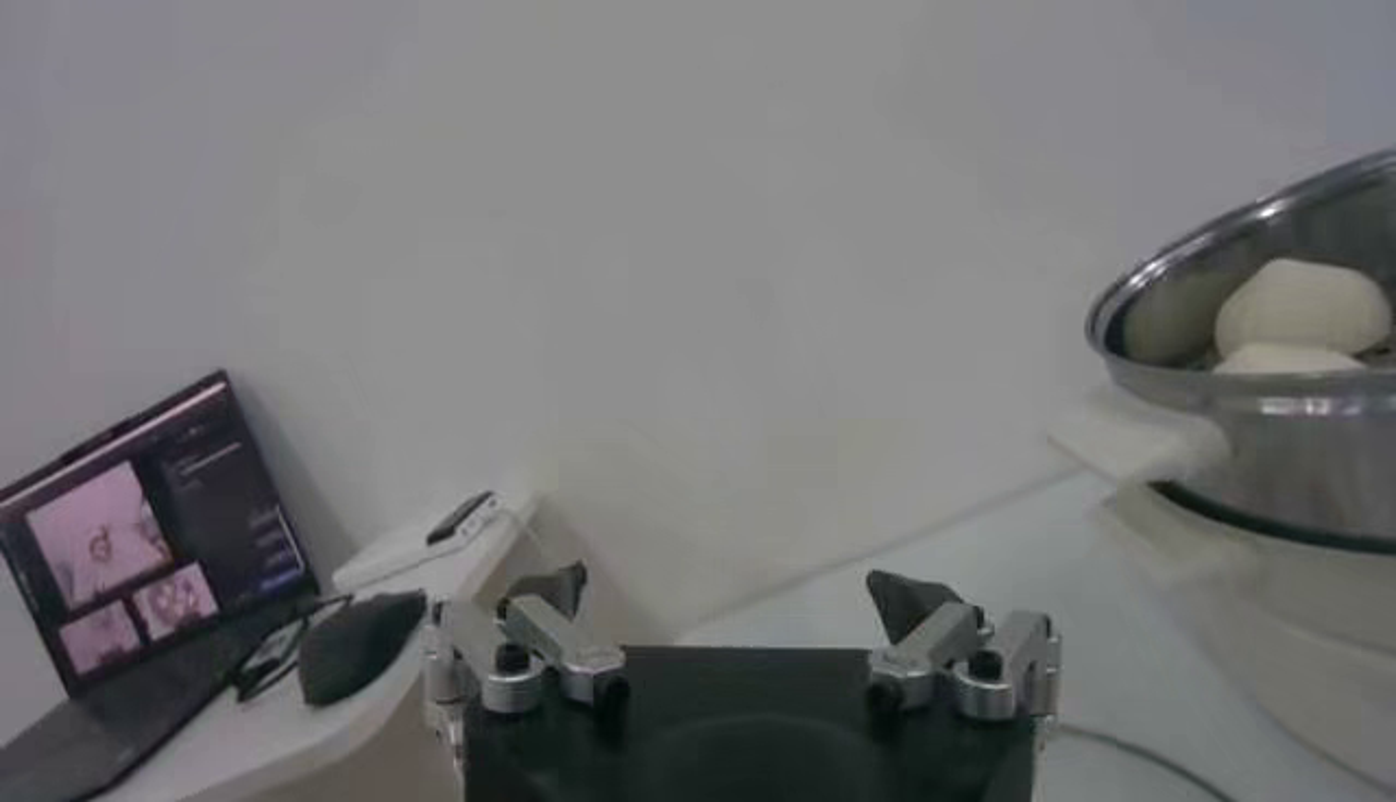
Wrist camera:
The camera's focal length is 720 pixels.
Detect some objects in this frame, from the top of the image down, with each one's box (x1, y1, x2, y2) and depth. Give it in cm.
1. metal steamer pot: [1051, 148, 1396, 554], 26.6 cm
2. white steamed bun: [1215, 259, 1392, 357], 37.7 cm
3. white steamed bun: [1215, 342, 1363, 375], 35.7 cm
4. black laptop: [0, 373, 318, 802], 75.6 cm
5. black computer mouse: [299, 591, 425, 706], 46.1 cm

